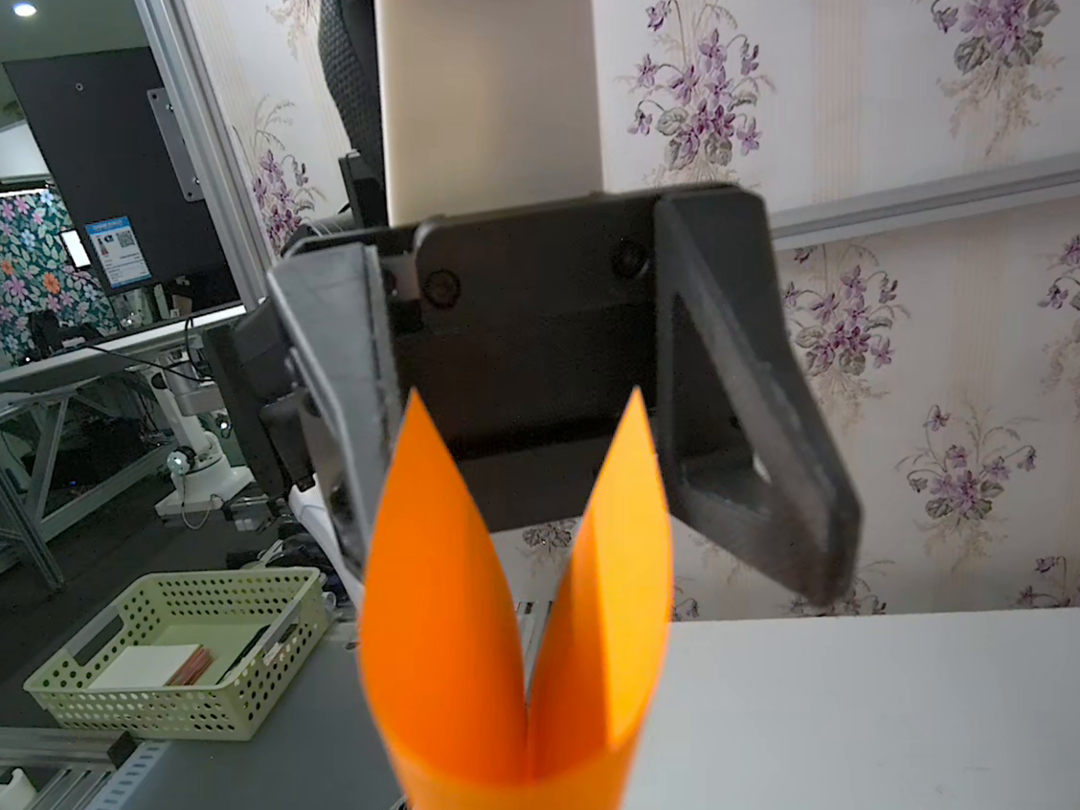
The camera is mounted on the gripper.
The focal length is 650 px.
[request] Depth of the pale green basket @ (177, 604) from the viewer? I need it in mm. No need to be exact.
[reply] Roughly 921 mm from the viewpoint.
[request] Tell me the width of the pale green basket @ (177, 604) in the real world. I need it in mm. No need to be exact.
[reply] 316 mm or so.
